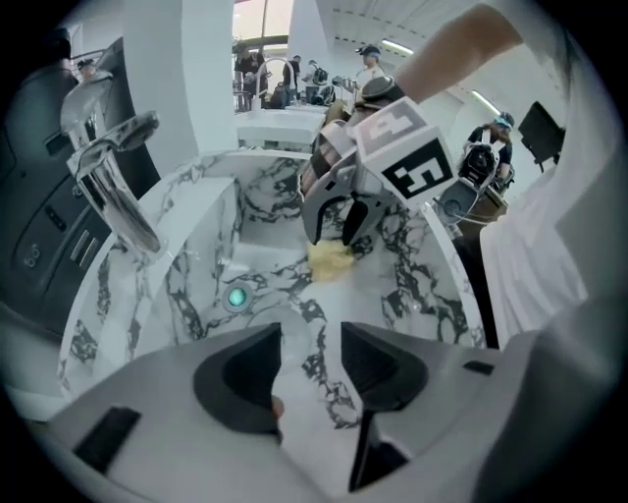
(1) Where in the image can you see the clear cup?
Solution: No clear cup in view, so I can't say.
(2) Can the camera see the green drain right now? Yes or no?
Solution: yes
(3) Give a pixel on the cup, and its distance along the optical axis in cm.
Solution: I don't see any cup in this image.
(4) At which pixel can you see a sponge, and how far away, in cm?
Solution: x=332, y=259, 28.7 cm
